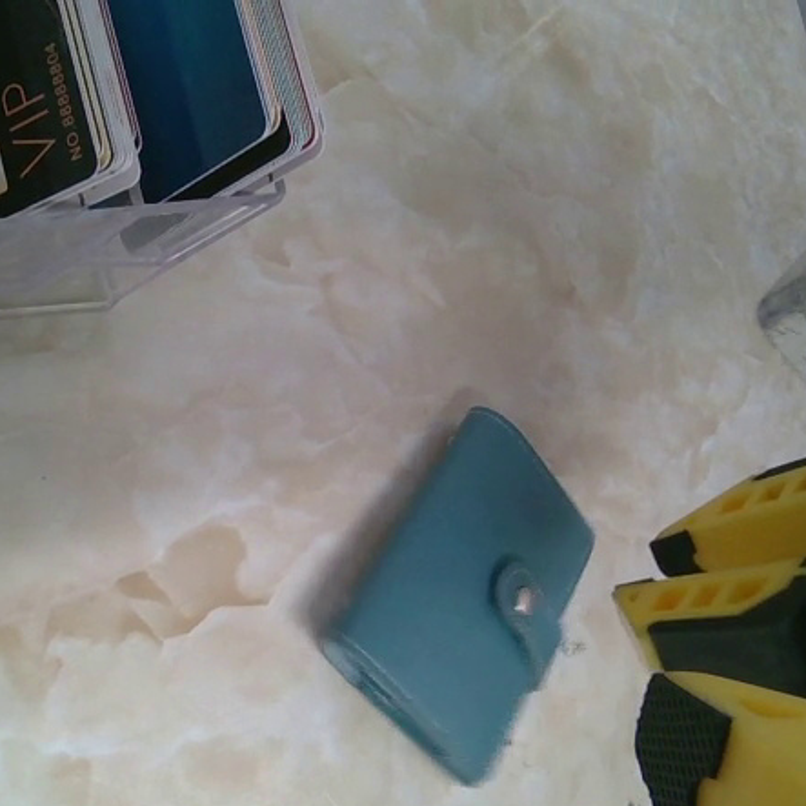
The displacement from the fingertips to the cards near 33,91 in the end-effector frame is 6 cm left, 7 cm up and 9 cm forward.
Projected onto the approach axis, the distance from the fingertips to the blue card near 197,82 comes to 10 cm.
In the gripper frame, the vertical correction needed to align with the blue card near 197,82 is 7 cm up.
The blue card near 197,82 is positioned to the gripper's left.
